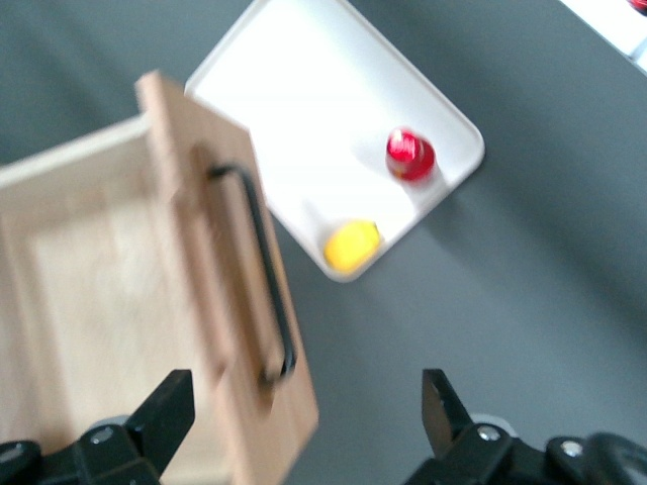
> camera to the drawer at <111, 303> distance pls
Close to 14.2 in.
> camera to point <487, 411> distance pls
Close to 19.9 in.
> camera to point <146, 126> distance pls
Close to 10.0 in.
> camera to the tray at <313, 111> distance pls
Close to 21.4 in.
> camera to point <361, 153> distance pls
Close to 20.8 in.
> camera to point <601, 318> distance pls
Close to 18.4 in.
